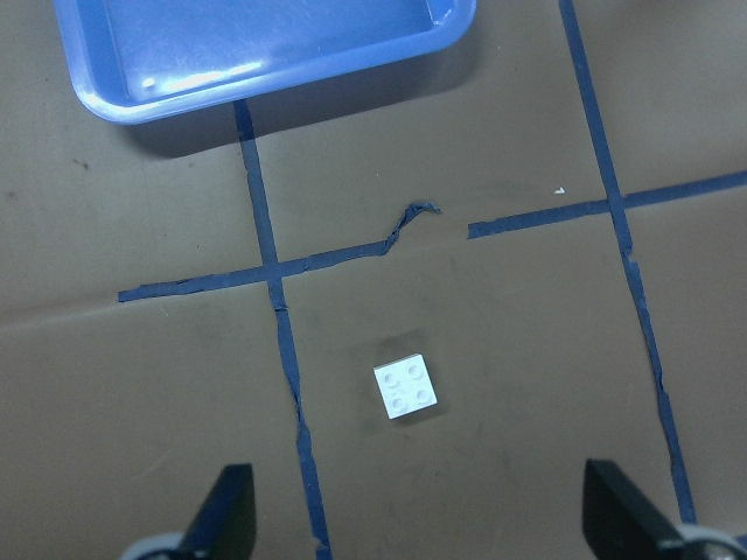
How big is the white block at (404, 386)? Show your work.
True span ≈ 3.3 cm
Opposite edges: (396, 360), (413, 411)
Span in the image = sqrt((413 - 396)^2 + (411 - 360)^2) = 54 px
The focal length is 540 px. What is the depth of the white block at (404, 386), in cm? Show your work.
Distance from the camera = focal length * true span / span in the image = 540 * 3.3 / 54 = 33.0 cm
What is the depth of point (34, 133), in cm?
36.1
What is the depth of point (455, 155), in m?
0.368
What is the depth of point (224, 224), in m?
0.359
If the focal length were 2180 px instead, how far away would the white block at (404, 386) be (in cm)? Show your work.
Distance from the camera = focal length * true span / span in the image = 2180 * 3.3 / 54 = 133.2 cm
